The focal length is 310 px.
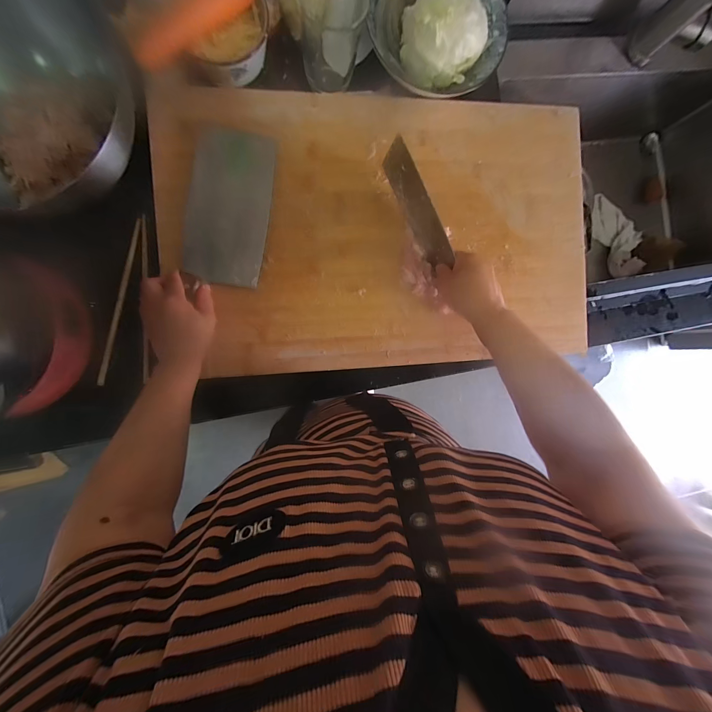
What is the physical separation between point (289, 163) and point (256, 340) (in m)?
0.25

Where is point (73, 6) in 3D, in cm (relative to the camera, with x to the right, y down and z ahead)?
(-28.8, -35.6, 31.6)

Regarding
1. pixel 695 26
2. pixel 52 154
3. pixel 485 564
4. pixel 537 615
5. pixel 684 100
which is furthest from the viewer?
pixel 684 100

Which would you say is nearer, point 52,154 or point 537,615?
point 537,615

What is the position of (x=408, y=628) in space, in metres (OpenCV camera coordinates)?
(0.023, 0.118, 0.135)

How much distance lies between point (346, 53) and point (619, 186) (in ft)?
2.39

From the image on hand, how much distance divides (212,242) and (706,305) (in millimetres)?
854

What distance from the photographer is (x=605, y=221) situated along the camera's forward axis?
721mm

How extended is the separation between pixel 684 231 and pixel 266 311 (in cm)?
110.7

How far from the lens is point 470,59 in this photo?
0.41 metres

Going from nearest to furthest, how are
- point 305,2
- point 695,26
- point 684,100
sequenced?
point 305,2, point 695,26, point 684,100

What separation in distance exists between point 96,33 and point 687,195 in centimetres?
120.9

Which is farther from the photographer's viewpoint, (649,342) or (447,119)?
(649,342)

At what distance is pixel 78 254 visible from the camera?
20.00 inches

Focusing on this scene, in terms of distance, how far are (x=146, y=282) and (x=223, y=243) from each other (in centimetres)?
10.6

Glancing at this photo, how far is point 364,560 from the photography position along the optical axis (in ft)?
0.54

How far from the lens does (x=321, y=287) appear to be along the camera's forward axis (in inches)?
17.77

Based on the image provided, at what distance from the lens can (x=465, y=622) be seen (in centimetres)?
13.9

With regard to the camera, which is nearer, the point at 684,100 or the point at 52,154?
the point at 52,154

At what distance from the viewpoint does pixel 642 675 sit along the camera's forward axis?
0.423 feet

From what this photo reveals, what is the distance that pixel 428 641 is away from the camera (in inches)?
5.18

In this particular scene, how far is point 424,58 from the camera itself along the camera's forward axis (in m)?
0.40

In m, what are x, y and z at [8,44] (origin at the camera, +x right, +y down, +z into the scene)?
(-0.353, -0.316, 0.315)
